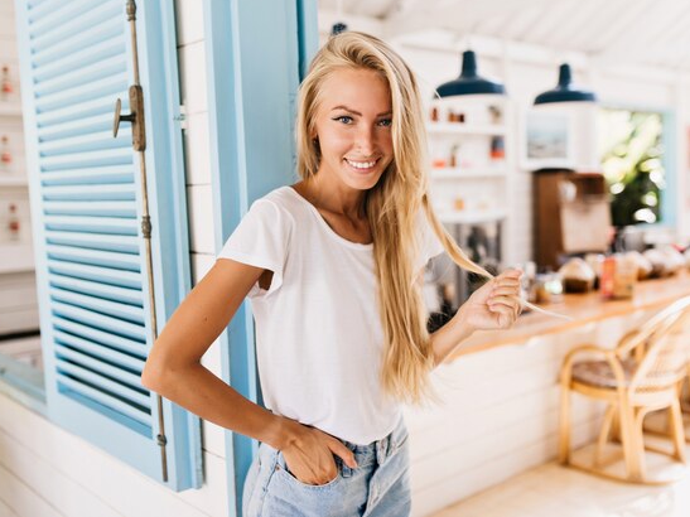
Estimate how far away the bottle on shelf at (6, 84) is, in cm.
435.2
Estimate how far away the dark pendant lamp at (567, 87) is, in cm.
425.8
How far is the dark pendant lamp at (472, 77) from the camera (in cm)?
375.6
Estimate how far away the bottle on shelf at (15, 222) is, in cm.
449.6
